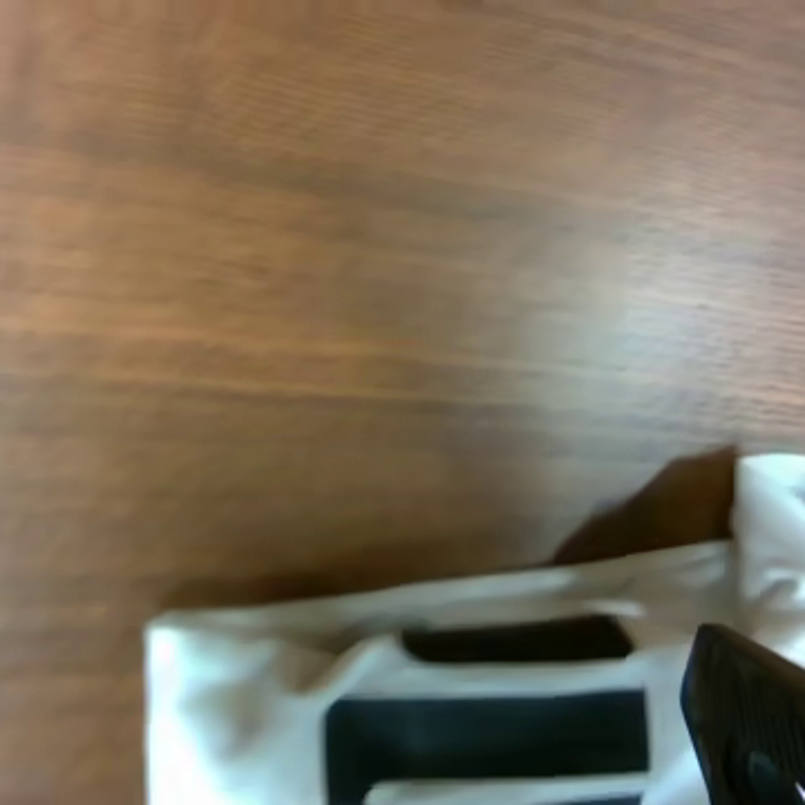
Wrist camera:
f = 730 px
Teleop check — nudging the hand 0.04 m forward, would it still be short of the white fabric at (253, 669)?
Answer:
Yes
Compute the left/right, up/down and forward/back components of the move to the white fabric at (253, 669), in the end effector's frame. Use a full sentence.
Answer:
In the end effector's own frame, reaching the white fabric at (253, 669) takes a move of 0.9 in left, 2.9 in down and 2.7 in forward.
